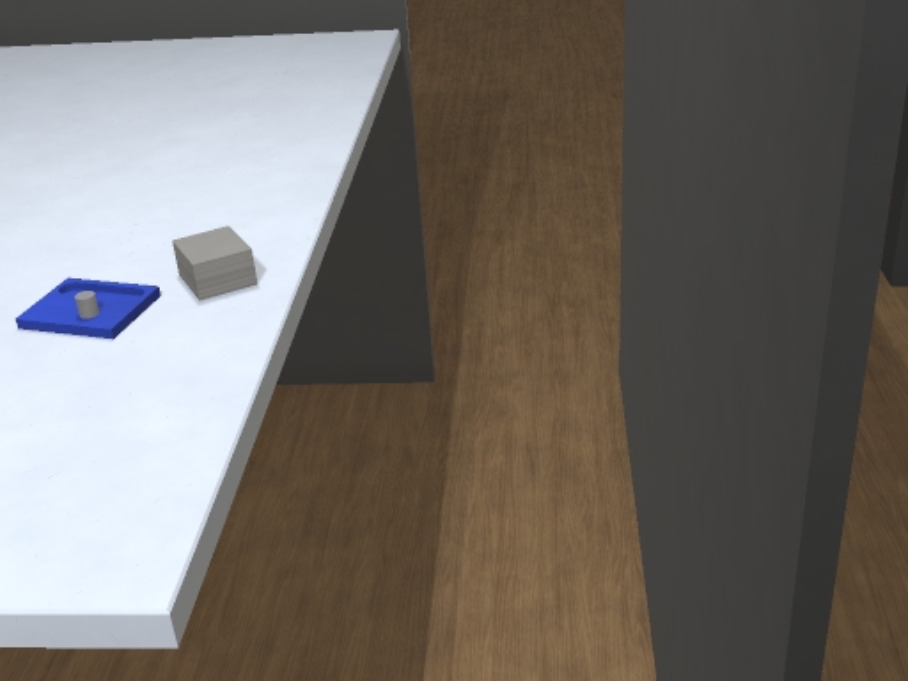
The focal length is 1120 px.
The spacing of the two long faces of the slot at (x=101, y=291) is 2 cm.
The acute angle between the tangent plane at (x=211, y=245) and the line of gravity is 90°.
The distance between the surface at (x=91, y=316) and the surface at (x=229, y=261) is 12 cm.
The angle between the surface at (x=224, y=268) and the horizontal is 90°.
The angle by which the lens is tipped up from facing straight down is 60°.
